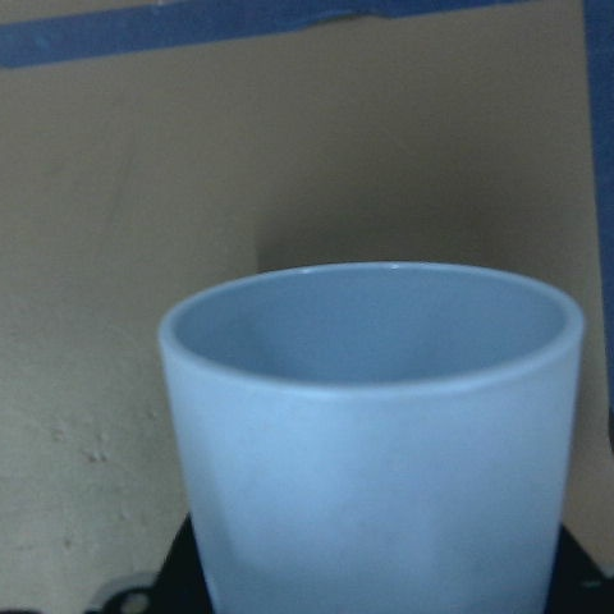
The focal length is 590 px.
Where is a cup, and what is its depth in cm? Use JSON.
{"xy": [372, 412], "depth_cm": 10.1}
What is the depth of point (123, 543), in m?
0.162
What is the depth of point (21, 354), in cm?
15.0
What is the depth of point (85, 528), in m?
0.160
